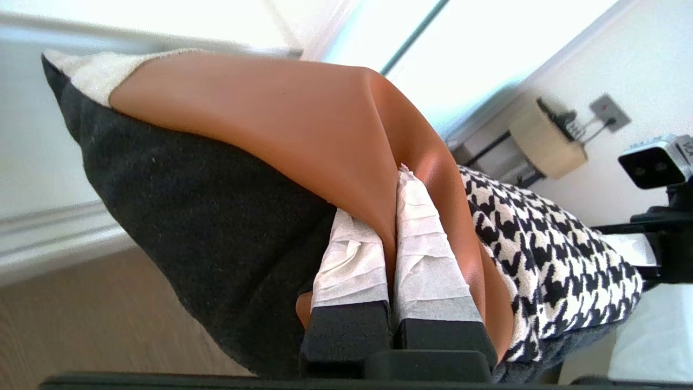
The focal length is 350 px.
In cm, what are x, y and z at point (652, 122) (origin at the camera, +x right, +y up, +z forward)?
(139.4, 36.2, 160.2)

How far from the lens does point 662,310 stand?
4.245 feet

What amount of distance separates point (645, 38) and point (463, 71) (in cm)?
98.6

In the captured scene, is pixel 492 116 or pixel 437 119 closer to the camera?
pixel 437 119

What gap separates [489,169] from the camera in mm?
2058

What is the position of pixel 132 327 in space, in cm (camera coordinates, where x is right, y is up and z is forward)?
(-48.6, -28.6, 78.9)

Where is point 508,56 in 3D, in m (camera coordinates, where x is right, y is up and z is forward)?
(0.627, 0.569, 1.375)

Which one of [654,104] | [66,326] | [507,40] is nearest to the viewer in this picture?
[66,326]

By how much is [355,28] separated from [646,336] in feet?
4.67

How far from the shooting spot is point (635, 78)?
1.59 meters

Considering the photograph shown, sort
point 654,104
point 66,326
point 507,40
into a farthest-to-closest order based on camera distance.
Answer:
point 654,104 → point 507,40 → point 66,326

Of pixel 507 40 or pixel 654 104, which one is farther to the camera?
pixel 654 104

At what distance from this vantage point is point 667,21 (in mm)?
1492

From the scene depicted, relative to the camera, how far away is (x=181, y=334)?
0.84 m

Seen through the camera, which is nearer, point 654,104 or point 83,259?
point 83,259

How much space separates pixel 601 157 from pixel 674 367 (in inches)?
40.72

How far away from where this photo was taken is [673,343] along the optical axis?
3.719 feet

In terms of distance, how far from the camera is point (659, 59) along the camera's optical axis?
60.40 inches

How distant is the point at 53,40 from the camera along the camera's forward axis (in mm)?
449

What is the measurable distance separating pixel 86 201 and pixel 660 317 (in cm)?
185.0

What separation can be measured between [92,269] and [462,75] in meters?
1.25

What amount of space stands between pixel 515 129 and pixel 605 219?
708mm

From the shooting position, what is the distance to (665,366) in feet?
3.54
